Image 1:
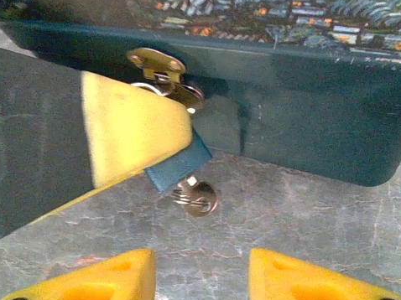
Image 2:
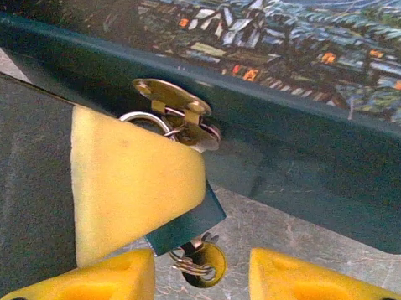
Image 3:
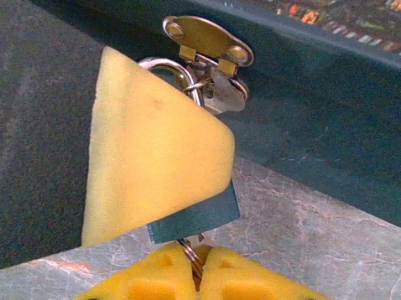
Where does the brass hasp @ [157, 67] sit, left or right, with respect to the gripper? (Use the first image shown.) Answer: left
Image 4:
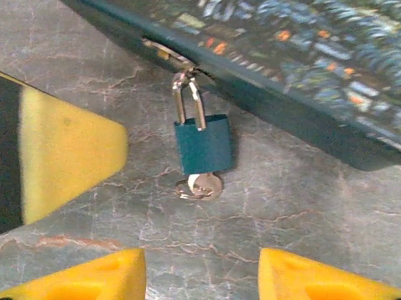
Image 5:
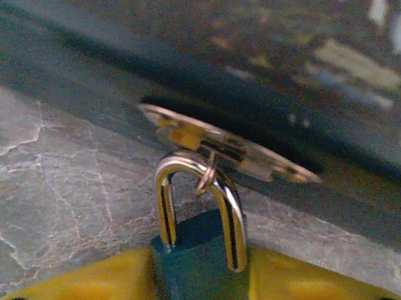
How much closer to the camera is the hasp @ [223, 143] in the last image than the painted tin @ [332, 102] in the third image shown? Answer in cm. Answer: 2.2
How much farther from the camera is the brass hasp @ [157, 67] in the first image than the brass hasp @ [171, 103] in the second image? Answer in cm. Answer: 2.9
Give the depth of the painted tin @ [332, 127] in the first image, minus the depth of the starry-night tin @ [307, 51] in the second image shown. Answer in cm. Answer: 4.0
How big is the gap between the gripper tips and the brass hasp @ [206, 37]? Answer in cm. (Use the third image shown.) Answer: 6.2
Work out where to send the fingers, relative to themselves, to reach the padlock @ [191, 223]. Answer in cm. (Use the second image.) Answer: 0.4 left / 0.1 up / 1.6 forward
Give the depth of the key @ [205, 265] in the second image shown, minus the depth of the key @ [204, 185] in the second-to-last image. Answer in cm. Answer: -4.9
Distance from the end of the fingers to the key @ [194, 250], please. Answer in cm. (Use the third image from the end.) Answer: 1.0
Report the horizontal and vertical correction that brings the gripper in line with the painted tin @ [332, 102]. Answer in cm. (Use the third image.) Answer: 3.2 right / 4.5 up
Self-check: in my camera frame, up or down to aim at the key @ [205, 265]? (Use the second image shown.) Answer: down
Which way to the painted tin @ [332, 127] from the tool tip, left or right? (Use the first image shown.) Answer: right
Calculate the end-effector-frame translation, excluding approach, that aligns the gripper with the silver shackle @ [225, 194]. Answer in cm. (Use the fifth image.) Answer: 0.4 right / 3.3 up
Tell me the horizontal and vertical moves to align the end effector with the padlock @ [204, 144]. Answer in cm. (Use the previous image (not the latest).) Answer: 0.1 right / 0.6 up
